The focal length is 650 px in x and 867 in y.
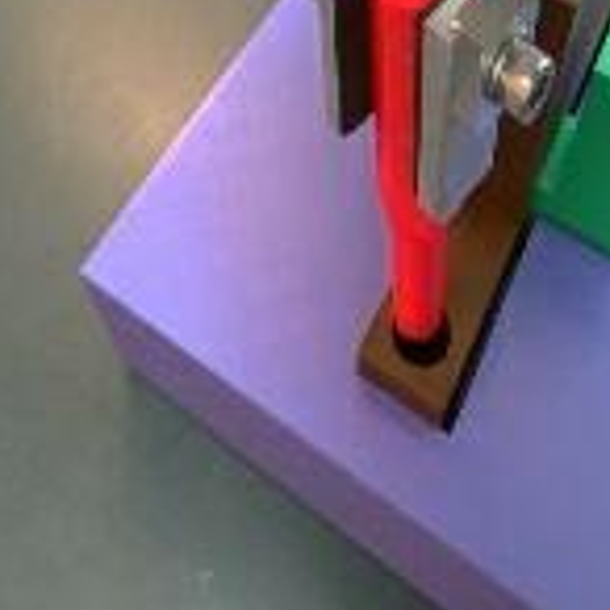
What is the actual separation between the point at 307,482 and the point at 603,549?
0.10m

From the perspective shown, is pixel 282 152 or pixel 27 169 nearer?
pixel 282 152

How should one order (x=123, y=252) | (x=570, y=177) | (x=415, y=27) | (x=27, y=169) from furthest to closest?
(x=27, y=169) → (x=123, y=252) → (x=570, y=177) → (x=415, y=27)

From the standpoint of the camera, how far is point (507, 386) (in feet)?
0.67

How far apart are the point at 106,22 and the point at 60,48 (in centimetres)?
2.6

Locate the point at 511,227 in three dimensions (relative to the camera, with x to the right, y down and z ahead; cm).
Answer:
(7.1, -2.0, 21.7)

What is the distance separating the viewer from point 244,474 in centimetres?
25.5

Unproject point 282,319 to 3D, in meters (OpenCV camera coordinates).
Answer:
(-0.007, 0.004, 0.220)

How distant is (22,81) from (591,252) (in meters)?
0.28

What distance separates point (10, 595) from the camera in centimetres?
24.4

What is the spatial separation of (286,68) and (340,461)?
0.423 feet

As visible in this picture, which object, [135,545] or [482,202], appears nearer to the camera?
[482,202]

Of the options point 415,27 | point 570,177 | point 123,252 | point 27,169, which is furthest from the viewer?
point 27,169

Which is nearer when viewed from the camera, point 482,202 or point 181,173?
point 482,202

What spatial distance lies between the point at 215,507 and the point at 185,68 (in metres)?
0.18

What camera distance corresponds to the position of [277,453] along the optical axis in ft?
0.75

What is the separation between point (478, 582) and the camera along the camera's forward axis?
0.623ft

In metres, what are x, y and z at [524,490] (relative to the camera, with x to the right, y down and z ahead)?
(0.066, 0.042, 0.191)

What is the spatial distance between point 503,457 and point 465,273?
46mm

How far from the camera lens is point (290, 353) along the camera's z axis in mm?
215

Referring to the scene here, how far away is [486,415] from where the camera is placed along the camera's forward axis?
20.1cm

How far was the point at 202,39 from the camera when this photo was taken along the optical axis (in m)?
0.35

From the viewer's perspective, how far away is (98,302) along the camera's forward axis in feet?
0.80
